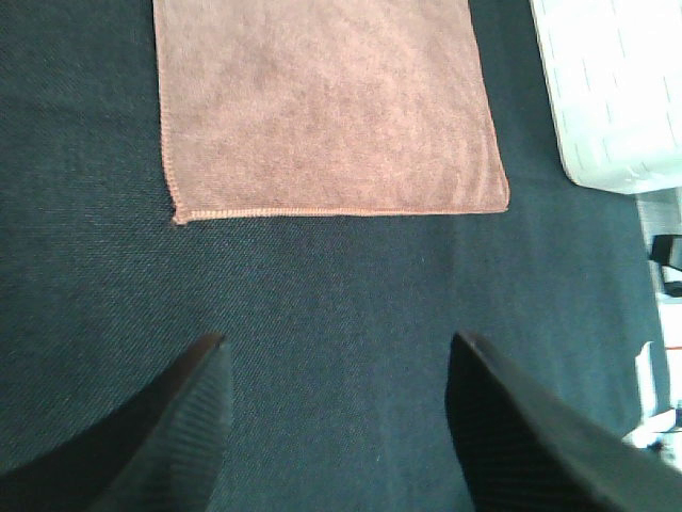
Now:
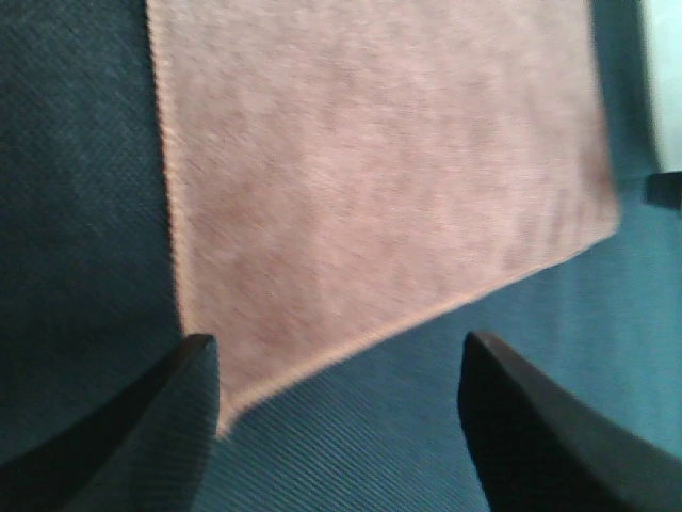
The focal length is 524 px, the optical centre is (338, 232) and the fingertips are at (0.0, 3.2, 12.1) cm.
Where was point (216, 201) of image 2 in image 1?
[186, 109]
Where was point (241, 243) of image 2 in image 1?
[199, 134]
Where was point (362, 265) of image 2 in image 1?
[279, 167]
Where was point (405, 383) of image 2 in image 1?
[308, 250]
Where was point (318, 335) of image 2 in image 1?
[247, 196]
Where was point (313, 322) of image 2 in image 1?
[244, 189]
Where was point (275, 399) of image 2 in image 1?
[218, 222]
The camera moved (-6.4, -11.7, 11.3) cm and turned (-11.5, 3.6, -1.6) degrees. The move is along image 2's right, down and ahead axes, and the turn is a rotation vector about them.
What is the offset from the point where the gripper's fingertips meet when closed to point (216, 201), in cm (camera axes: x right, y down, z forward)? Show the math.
In image 1: (186, 109)
Lens distortion: small
With the camera's turn undone = (186, 109) rotated by (11.5, -3.6, 1.6) degrees = (142, -19)
Shift in y = -19 - 201 = -220 px
Pixels from centre = -19 - 232 = -251 px
Depth = (focal length * move down - pixels from centre * move ahead) / shift = (524 * (-11.7) - (-251) * 11.3) / (-220) = (-6130.8 - (-2836.3)) / (-220) = -3294.5 / (-220) = 15.0 cm
Right of the camera = (x - centre x) * depth / focal length = (216 - 338) * 15.0 / 524 = -3.5 cm
Down from the camera = (y - centre y) * depth / focal length = (201 - 232) * 15.0 / 524 = -0.9 cm
Offset = (right, down, depth) - fingertips = (-3.5, -0.9, 15.0) - (0.0, 3.2, 12.1) = (-3.5, -4.1, 2.9) cm
Between the fingers? no
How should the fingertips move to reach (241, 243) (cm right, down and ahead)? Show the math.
In image 1: (199, 134)
Lens distortion: small
With the camera's turn undone = (199, 134) rotated by (11.5, -3.6, 1.6) degrees = (158, 11)
Shift in y = 11 - 243 = -232 px
Pixels from centre = 11 - 232 = -221 px
Depth = (focal length * move down - pixels from centre * move ahead) / shift = (524 * (-11.7) - (-221) * 11.3) / (-232) = (-6130.8 - (-2497.3)) / (-232) = -3633.5 / (-232) = 15.7 cm
Right of the camera = (x - centre x) * depth / focal length = (241 - 338) * 15.7 / 524 = -2.9 cm
Down from the camera = (y - centre y) * depth / focal length = (243 - 232) * 15.7 / 524 = 0.3 cm
Offset = (right, down, depth) - fingertips = (-2.9, 0.3, 15.7) - (0.0, 3.2, 12.1) = (-2.9, -2.9, 3.6) cm
Between the fingers? no
